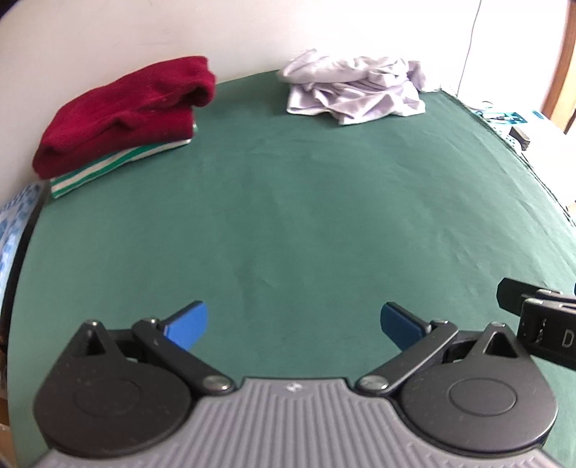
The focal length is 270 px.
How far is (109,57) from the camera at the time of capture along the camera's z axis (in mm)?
343

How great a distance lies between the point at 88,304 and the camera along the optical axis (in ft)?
0.683

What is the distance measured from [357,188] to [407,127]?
155 mm

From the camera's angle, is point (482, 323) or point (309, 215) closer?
point (482, 323)

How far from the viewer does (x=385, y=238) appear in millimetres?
231

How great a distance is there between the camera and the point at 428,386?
0.055m

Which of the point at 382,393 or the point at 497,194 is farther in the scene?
the point at 497,194

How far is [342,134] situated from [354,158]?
0.171 ft

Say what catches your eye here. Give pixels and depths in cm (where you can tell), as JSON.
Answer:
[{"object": "folded dark red sweater", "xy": [126, 112], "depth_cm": 27.6}, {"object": "blue patterned cloth", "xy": [14, 220]}, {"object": "crumpled pale lilac garment", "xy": [355, 88], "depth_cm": 35.9}, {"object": "green-covered table", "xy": [306, 216], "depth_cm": 25.0}, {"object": "folded green-and-white striped garment", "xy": [119, 162], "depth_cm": 32.0}]

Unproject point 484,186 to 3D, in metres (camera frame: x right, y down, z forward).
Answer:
(0.224, -0.066, 0.263)

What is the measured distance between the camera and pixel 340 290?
0.207 metres

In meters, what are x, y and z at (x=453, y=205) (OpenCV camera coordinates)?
(0.165, -0.039, 0.249)

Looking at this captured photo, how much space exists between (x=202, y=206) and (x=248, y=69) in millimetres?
393

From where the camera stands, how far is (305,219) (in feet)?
0.816

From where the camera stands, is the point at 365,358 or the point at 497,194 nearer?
the point at 365,358

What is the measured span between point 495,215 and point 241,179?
0.946 feet

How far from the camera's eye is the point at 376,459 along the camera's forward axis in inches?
1.45

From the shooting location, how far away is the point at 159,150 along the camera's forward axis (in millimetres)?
332
